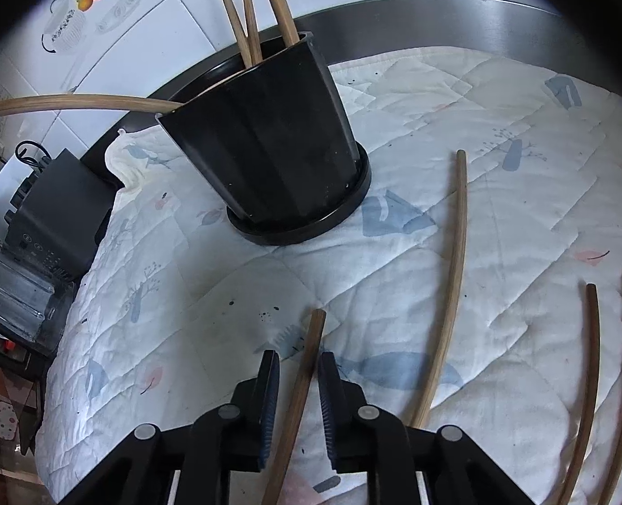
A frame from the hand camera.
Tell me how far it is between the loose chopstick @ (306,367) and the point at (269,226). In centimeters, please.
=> roughly 9.2 cm
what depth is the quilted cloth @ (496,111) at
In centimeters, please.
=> Looks like 18.9 cm.
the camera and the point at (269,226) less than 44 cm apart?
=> yes
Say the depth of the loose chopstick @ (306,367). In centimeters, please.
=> I'd estimate 12.6 cm.
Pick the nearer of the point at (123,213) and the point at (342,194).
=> The closer one is the point at (342,194).
